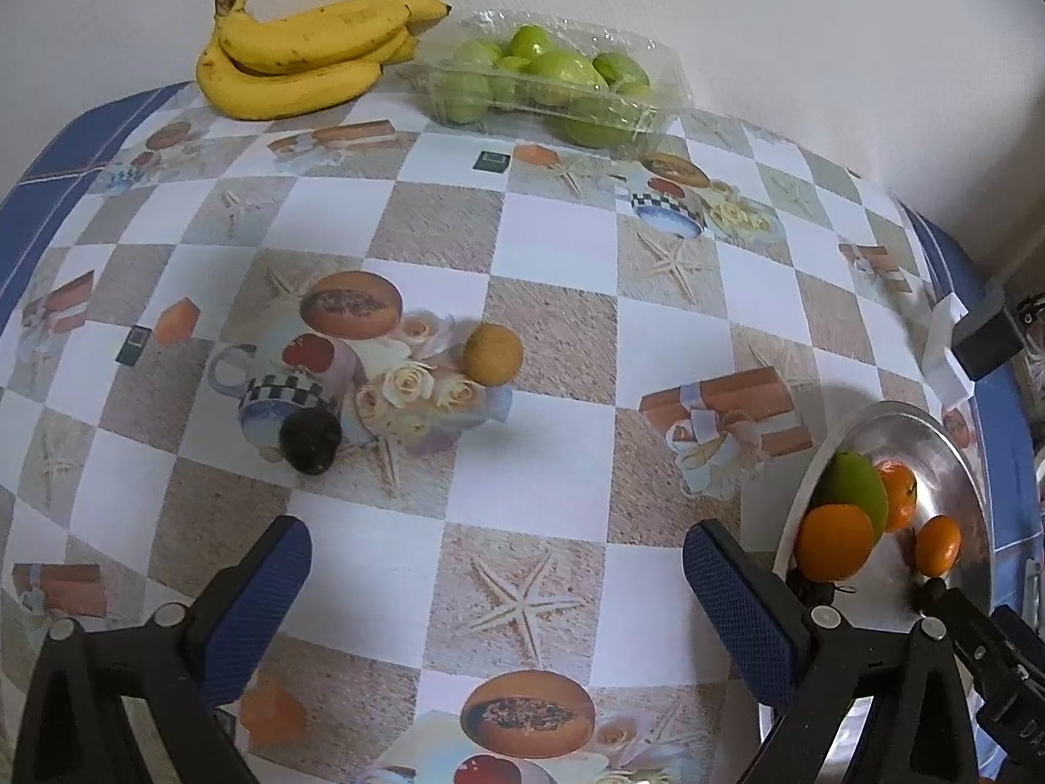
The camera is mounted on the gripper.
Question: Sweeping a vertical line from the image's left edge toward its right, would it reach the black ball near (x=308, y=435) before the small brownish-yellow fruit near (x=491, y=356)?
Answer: yes

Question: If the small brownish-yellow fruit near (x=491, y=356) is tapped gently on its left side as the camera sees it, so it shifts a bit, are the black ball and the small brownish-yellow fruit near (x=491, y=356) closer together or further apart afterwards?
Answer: further apart

